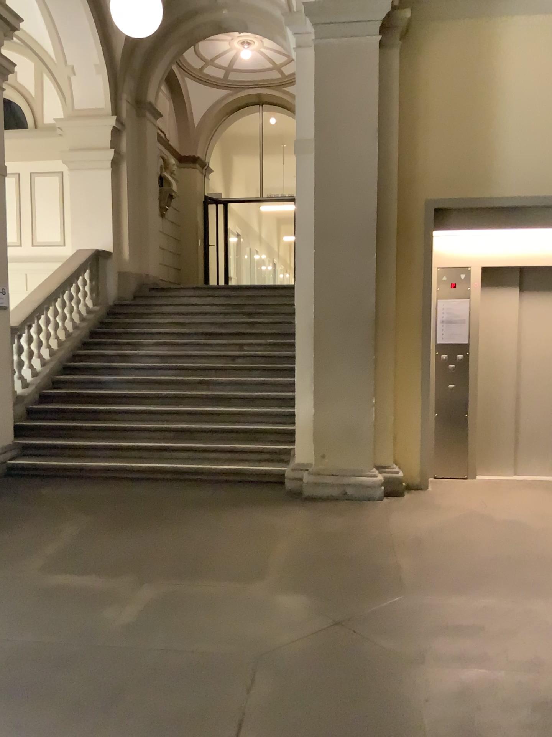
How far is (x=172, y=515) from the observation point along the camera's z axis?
4.88m

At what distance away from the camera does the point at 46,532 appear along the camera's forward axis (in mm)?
4453

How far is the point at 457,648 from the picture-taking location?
2.93m

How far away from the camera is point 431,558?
13.1ft

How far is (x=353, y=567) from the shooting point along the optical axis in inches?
153

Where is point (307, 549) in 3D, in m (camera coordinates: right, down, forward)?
(0.22, 1.29, 4.17)

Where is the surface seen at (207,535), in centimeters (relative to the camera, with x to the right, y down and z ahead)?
(-49, 127, 445)

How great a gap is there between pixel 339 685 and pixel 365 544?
167 cm

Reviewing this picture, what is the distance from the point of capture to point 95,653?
289 cm

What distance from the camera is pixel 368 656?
286 cm

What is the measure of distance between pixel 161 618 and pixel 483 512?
2.84m

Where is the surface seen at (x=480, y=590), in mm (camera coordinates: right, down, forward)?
(1185, 1324, 3539)

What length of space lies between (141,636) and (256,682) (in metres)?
0.70

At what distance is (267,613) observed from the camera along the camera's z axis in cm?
328

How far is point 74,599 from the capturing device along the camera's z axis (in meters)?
3.44
